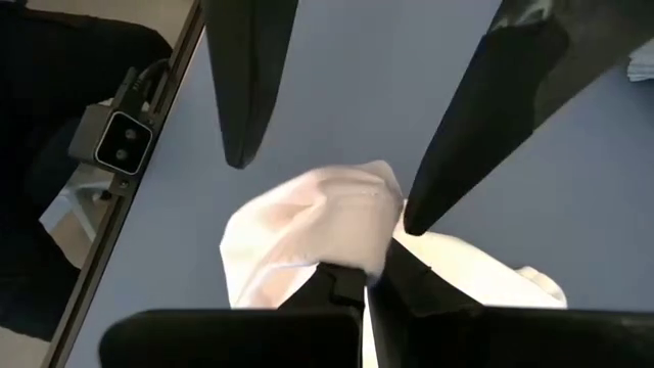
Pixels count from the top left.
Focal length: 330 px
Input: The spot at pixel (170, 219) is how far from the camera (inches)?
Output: It's 10.9 inches away.
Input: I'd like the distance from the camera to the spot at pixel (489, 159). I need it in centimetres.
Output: Around 7.9 centimetres.
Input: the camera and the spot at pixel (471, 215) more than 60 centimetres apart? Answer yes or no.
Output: no
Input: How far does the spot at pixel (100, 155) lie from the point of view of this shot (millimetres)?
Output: About 243 millimetres.
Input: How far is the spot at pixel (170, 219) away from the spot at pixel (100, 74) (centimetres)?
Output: Just about 52.4 centimetres.
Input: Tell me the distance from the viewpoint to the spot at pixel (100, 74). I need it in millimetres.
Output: Looks like 629 millimetres.
